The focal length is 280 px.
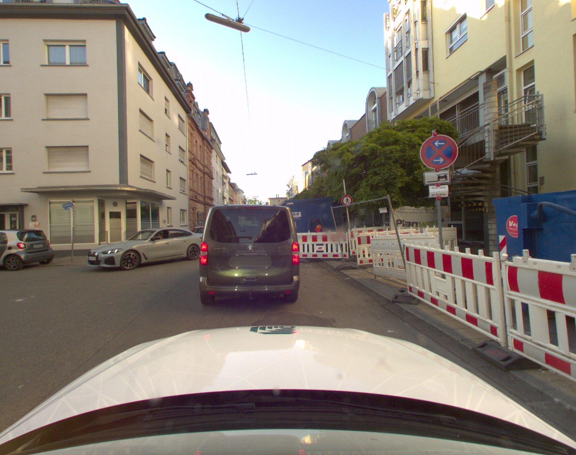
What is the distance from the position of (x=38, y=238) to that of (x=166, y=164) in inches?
426

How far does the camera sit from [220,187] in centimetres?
4770

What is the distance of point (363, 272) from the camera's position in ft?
26.9

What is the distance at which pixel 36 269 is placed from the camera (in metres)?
10.1

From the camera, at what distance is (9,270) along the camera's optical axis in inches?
389

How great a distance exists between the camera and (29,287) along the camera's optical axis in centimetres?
687

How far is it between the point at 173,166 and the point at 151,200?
563 centimetres

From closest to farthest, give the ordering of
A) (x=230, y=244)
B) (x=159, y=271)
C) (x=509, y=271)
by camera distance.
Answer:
1. (x=509, y=271)
2. (x=230, y=244)
3. (x=159, y=271)

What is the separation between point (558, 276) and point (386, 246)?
423 cm

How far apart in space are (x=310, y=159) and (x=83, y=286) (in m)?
9.97

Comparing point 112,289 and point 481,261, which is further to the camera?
point 112,289

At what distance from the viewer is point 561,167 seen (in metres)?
9.69

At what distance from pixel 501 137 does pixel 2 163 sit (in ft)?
71.4

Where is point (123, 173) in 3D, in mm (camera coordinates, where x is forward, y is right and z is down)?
(13809, -8624, -2767)

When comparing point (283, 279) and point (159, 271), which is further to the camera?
point (159, 271)

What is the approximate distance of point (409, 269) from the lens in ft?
17.0

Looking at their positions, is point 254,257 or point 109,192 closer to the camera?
point 254,257

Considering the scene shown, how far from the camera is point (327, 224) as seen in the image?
1264 centimetres

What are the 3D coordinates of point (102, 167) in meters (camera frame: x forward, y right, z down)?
(13.65, -9.61, -3.06)

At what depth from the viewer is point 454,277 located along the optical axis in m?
3.90

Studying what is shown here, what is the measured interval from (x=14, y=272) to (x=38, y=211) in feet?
18.1

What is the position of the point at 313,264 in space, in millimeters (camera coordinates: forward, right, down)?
(10584, 897, 1374)

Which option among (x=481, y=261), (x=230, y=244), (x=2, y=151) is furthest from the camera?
(x=2, y=151)
